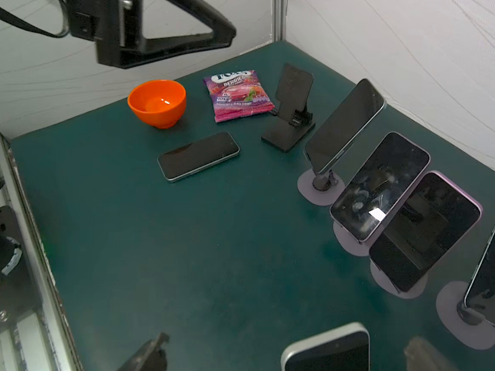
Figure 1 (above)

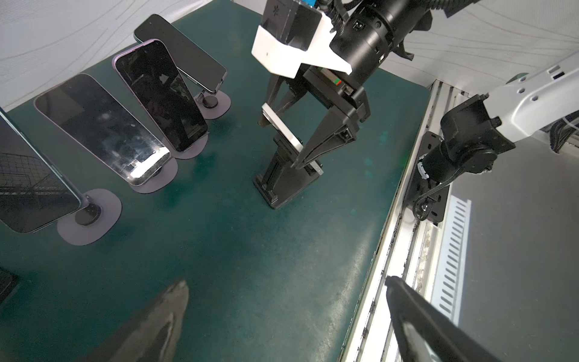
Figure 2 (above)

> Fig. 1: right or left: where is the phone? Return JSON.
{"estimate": "right"}
